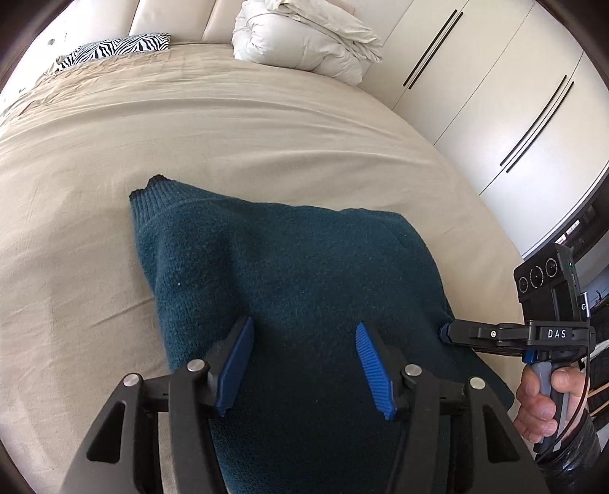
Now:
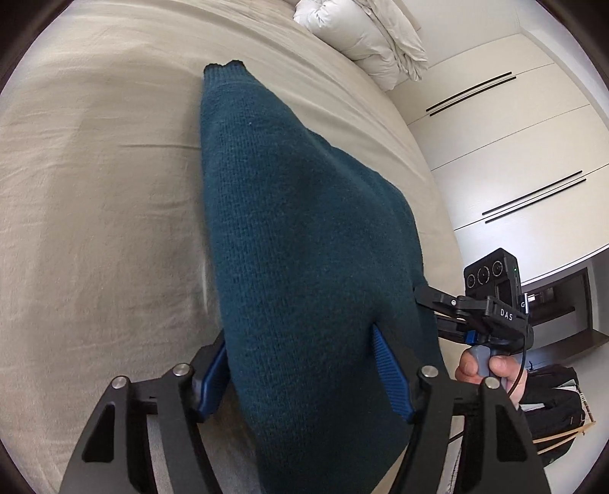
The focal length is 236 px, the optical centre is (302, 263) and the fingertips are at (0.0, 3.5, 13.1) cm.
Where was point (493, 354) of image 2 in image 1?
[555, 367]
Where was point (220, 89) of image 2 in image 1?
[146, 233]
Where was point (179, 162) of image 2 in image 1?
[145, 323]
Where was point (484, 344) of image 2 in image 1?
[545, 361]
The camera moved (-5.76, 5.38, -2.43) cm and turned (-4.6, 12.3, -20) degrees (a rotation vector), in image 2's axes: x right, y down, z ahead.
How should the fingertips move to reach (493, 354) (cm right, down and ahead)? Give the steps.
In image 1: (555, 367)
Lens distortion: too large to triangulate
Depth by eye ≈ 17.3 cm
Right of the camera ≈ 20.0 cm
Down from the camera ≈ 9.6 cm
Offset = (right, down, depth) − fingertips = (20.0, 9.6, 17.3) − (0.0, 3.5, 13.1) = (20.0, 6.1, 4.2) cm
Between the fingers? no
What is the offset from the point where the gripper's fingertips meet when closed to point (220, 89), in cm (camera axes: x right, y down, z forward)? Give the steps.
In image 1: (146, 233)
Lens distortion: too large to triangulate
Depth by eye ≈ 12.3 cm
Right of the camera ≈ -5.7 cm
Down from the camera ≈ -12.0 cm
Offset = (right, down, depth) − fingertips = (-5.7, -12.0, 12.3) − (0.0, 3.5, 13.1) = (-5.7, -15.5, -0.8) cm
Between the fingers? no
